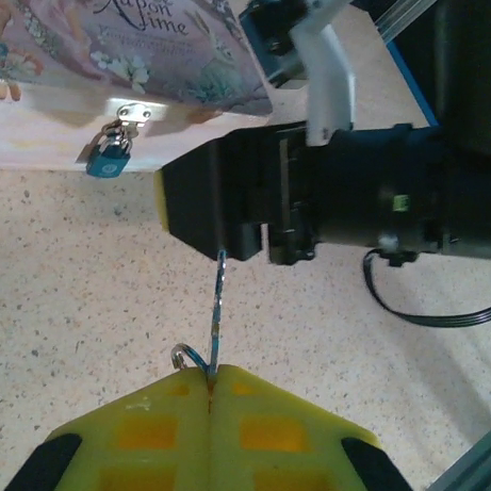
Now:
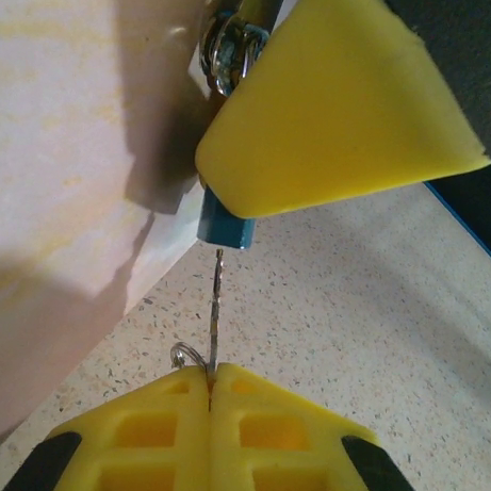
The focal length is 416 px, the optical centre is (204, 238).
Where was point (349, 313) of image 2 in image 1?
[343, 296]
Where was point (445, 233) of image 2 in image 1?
[483, 275]
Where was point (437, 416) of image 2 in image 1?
[385, 386]
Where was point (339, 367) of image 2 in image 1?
[316, 323]
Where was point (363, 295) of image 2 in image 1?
[363, 289]
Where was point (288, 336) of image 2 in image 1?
[286, 290]
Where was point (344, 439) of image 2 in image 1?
on the gripper
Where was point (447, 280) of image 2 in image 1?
[460, 310]
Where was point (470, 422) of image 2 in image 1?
[415, 404]
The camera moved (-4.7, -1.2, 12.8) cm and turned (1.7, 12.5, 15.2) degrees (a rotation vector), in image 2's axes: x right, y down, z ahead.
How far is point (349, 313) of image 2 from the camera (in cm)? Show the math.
Match in image 1: (343, 296)
Lens distortion: small
With the camera's turn undone = (343, 296) rotated by (-1.7, -12.5, -15.2) degrees = (260, 280)
Shift in x = 260 − 349 = -89 px
Pixels from centre = 260 − 204 = 56 px
Depth = (focal length × move right − pixels from centre × move ahead) ÷ shift = (416 × (-4.7) − 56 × 12.8) ÷ (-89) = (-1955.2 − 716.8) ÷ (-89) = -2672 ÷ (-89) = 30.0 cm
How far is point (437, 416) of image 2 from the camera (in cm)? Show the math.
Match in image 1: (385, 386)
Lens distortion: small
With the camera's turn undone = (385, 386) rotated by (-1.7, -12.5, -15.2) degrees = (318, 350)
Shift in x = 318 − 437 = -119 px
Pixels from centre = 318 − 204 = 114 px
Depth = (focal length × move right − pixels from centre × move ahead) ÷ shift = (416 × (-4.7) − 114 × 12.8) ÷ (-119) = (-1955.2 − 1459.2) ÷ (-119) = -3414.4 ÷ (-119) = 28.7 cm
